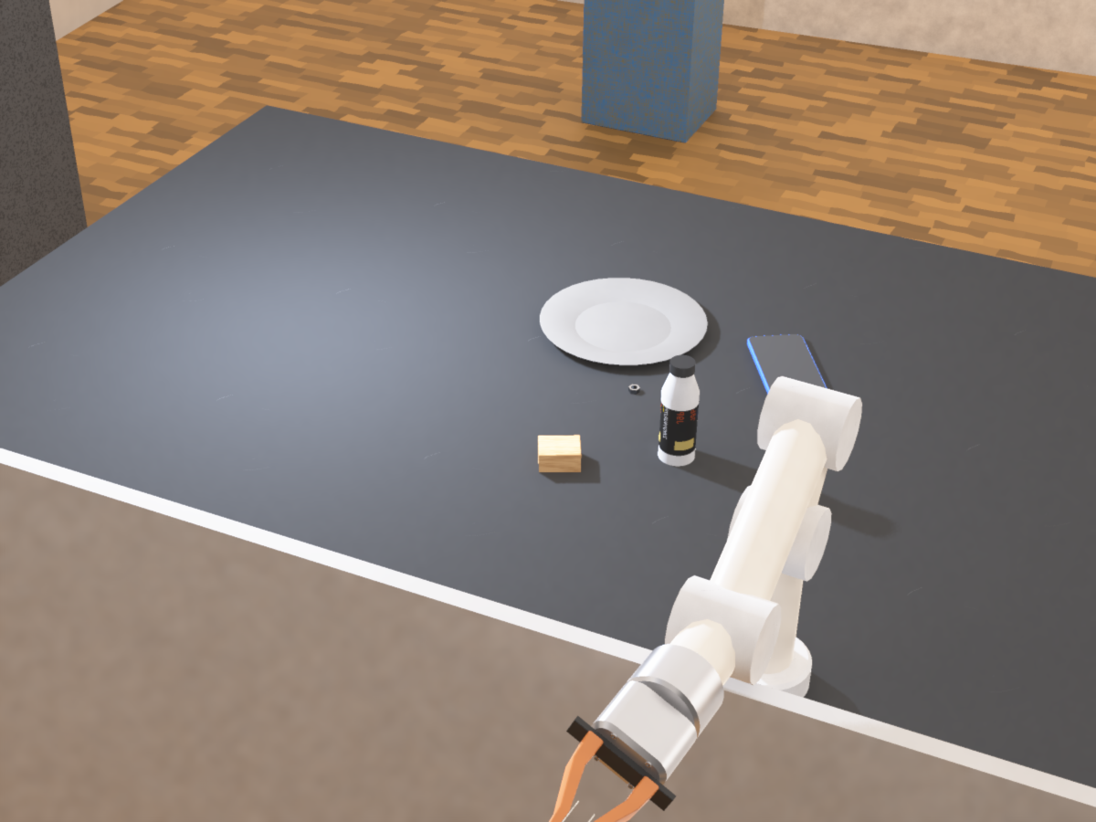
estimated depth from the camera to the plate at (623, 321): 2.24 m
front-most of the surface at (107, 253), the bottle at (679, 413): the bottle at (679, 413)
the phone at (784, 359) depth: 2.15 m
